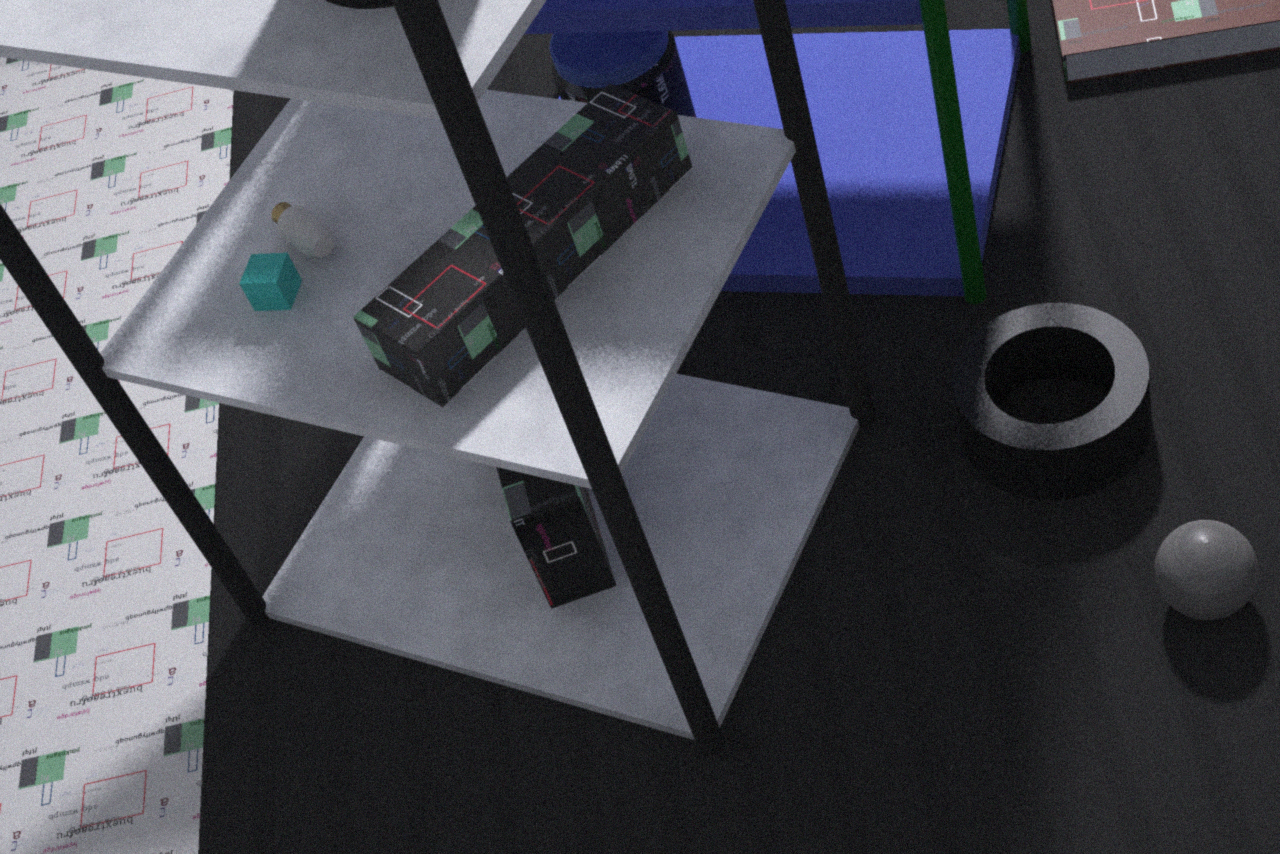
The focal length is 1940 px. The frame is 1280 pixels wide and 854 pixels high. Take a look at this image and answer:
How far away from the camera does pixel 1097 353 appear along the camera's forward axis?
1165mm

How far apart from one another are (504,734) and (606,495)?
27.5 cm

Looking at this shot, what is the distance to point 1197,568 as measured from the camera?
3.399 feet

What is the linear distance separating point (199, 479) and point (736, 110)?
1.166 metres

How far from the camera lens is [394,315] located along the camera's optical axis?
0.959 m

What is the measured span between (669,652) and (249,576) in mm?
364

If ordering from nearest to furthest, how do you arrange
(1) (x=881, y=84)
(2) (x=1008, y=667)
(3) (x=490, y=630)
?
(2) (x=1008, y=667) → (3) (x=490, y=630) → (1) (x=881, y=84)

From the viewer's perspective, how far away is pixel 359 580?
1221 mm

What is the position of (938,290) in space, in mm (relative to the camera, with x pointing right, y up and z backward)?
(195, 89, -1267)

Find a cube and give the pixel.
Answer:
(270, 281)

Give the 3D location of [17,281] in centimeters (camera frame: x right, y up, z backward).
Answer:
(-31.8, 7.4, -99.1)

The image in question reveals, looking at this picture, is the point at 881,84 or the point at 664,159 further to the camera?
the point at 881,84

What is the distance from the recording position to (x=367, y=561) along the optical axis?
1229mm

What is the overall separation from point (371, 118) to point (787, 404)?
0.316 meters

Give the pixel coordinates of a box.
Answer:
(565, 228)

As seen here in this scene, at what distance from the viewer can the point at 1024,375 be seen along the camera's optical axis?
3.936 feet

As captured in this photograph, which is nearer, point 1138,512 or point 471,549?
point 1138,512

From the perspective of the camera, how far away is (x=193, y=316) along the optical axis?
105.7 cm

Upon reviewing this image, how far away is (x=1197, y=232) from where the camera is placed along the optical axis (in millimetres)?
1253
